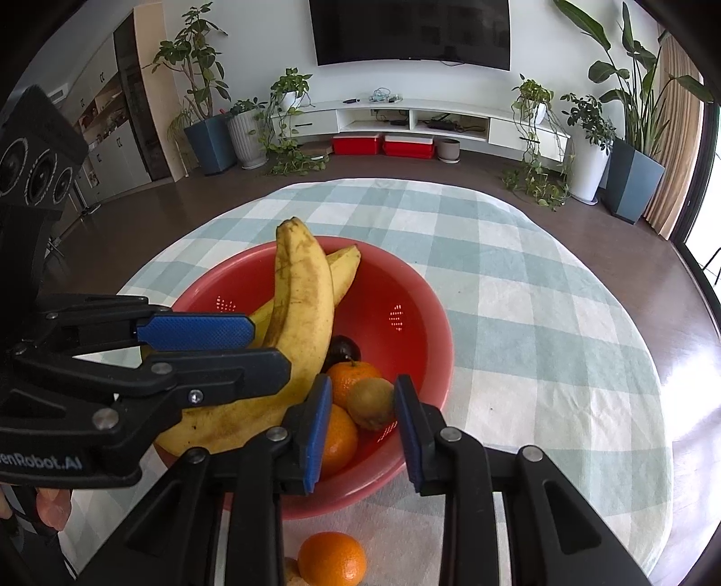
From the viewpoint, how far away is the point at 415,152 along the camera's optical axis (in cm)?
165.6

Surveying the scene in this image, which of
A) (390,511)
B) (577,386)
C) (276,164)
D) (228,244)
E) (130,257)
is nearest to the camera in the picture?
(390,511)

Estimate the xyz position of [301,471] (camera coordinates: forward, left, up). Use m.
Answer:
(0.067, 0.017, -0.044)

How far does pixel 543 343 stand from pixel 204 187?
247.1cm

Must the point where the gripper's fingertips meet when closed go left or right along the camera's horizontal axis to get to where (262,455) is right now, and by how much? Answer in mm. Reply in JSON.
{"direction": "left", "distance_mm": 29}

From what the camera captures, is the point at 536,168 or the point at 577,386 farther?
the point at 536,168

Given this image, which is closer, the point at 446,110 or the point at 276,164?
the point at 446,110

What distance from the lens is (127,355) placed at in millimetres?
212

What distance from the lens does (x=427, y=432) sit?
0.259 ft

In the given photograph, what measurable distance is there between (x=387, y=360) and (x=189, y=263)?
280 mm

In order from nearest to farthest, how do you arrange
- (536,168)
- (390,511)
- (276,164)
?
1. (390,511)
2. (536,168)
3. (276,164)

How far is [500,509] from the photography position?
127 mm

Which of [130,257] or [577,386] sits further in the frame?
[130,257]

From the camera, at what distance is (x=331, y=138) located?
1.745 meters

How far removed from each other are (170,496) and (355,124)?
2158 millimetres

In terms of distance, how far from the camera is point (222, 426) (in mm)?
107

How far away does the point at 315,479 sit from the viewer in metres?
0.072

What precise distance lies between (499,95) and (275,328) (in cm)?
211.9

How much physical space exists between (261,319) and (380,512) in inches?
5.22

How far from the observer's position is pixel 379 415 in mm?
122

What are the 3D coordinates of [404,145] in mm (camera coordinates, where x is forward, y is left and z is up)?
(1640, -299, 1156)

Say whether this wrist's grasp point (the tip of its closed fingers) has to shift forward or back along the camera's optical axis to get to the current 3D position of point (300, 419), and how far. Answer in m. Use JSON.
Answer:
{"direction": "back", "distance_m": 0.042}

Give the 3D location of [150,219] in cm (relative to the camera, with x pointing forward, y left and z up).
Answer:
(168.1, 173.3, 76.4)

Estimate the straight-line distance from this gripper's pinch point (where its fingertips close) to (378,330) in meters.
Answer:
0.077

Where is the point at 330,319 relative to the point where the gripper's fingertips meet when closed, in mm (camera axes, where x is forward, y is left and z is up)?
(12, 17, 33)

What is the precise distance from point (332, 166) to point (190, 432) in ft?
6.332

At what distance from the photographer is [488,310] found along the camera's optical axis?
8.71 inches
